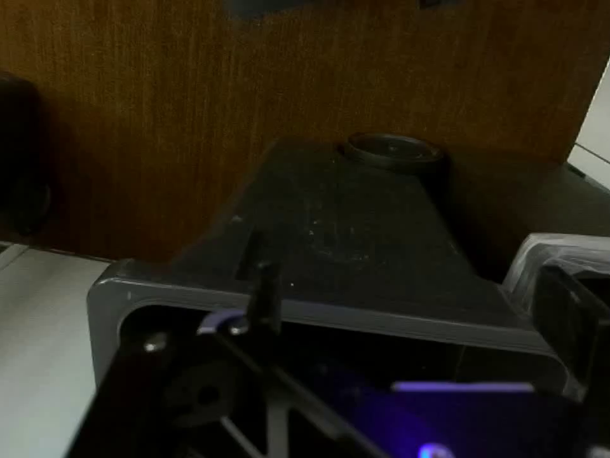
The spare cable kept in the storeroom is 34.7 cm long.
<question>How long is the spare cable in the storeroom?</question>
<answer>The spare cable is 34.7 cm long.</answer>
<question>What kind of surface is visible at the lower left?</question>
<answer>A plain, pale, flat surface.</answer>
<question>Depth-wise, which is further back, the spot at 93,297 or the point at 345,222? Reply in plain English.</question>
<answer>Looking at the spot at 93,297 and the point at 345,222, the one further back is the point at 345,222.</answer>
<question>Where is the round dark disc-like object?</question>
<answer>It is at the far end of the large dark container, next to the brown panel.</answer>
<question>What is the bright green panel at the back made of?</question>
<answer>The panel is brown and looks like wood.</answer>
